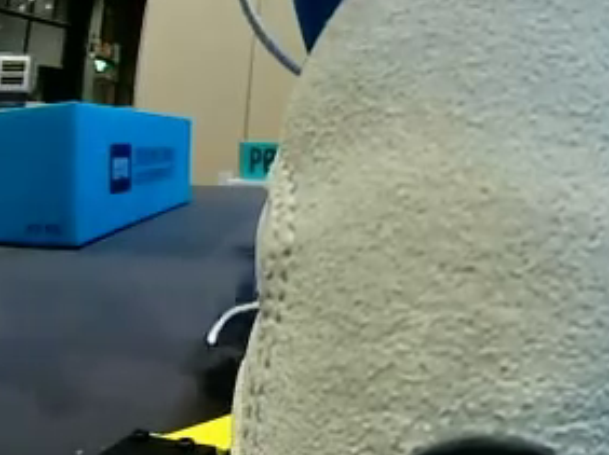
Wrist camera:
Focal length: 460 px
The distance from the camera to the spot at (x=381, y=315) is 5 centimetres.
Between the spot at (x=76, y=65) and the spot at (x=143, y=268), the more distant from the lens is the spot at (x=76, y=65).
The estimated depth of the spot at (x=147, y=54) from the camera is 260 centimetres.
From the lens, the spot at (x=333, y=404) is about 5 centimetres away.
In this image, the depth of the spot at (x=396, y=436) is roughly 4 centimetres.
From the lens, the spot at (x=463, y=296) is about 5 centimetres away.
